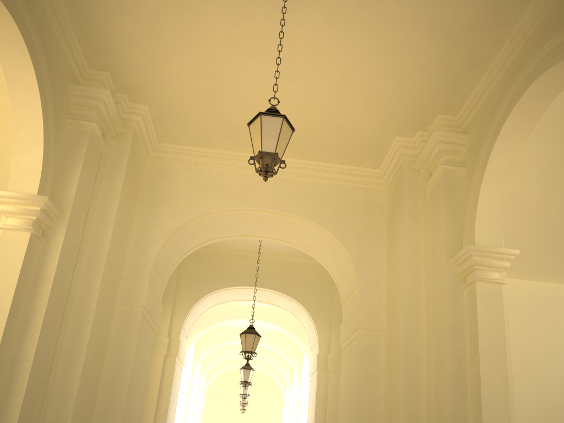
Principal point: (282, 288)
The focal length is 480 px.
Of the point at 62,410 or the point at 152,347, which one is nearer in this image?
the point at 62,410

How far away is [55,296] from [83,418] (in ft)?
6.10

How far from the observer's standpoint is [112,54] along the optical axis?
679 centimetres

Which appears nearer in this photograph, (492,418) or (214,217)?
(492,418)

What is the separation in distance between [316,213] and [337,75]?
100 inches

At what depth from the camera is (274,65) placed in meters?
6.73

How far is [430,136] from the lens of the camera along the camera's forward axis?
725cm

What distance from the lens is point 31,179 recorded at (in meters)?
6.06

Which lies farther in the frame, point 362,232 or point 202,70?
point 362,232

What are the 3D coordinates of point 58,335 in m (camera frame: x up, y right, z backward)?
(-0.63, -3.01, -6.50)

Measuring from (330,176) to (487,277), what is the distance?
145 inches

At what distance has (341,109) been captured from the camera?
7482mm

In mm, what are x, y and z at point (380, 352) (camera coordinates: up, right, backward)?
(-1071, 1637, -8031)

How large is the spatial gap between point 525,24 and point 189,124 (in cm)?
506

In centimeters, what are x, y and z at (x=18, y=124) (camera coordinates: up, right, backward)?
(204, -327, -599)

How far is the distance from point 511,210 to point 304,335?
9481 millimetres

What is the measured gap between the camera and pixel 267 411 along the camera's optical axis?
33.5m

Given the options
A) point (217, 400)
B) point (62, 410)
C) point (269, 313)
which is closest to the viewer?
point (62, 410)

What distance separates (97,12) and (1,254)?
3283 millimetres

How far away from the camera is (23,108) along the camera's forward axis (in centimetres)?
591

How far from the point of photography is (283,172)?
8.86 meters

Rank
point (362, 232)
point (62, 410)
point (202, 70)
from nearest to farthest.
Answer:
1. point (62, 410)
2. point (202, 70)
3. point (362, 232)

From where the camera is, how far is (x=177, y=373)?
12678mm
